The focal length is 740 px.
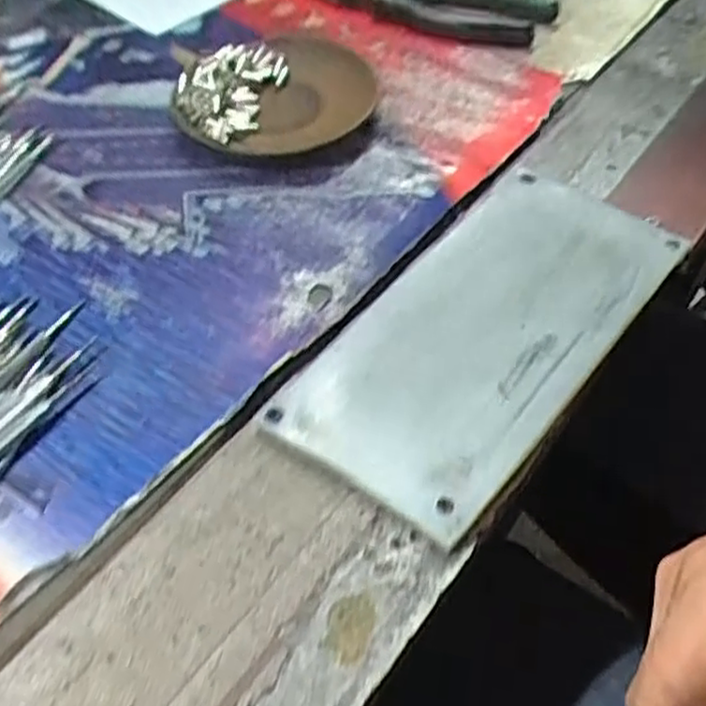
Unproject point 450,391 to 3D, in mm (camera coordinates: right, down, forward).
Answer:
(40, 16, 303)

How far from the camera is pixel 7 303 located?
1.136ft

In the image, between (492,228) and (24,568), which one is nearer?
(24,568)

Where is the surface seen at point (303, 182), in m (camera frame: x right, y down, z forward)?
(-0.026, -0.091, 0.396)

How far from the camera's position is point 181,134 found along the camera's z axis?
0.41 metres

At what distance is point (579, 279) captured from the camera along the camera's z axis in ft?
1.13

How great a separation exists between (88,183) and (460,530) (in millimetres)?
271

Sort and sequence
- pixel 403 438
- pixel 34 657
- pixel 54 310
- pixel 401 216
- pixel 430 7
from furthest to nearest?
pixel 430 7 > pixel 401 216 > pixel 54 310 > pixel 403 438 > pixel 34 657

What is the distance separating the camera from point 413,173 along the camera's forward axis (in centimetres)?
39.4

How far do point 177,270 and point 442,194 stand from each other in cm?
14.0

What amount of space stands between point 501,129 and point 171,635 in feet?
1.03

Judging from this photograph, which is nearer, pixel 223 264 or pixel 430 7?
pixel 223 264

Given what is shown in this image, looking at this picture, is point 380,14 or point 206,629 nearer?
point 206,629

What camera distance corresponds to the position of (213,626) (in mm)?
256

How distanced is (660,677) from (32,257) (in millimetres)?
320

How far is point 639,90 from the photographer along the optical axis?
0.44 m

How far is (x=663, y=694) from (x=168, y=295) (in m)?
0.26

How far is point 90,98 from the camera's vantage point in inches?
17.48

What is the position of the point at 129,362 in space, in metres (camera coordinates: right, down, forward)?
(-0.097, 0.004, 0.324)

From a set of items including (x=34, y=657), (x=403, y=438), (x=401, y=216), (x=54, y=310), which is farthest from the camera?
(x=401, y=216)

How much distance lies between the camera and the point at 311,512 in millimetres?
280

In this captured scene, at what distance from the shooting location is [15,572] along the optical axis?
0.26 metres

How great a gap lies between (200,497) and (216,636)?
0.174ft
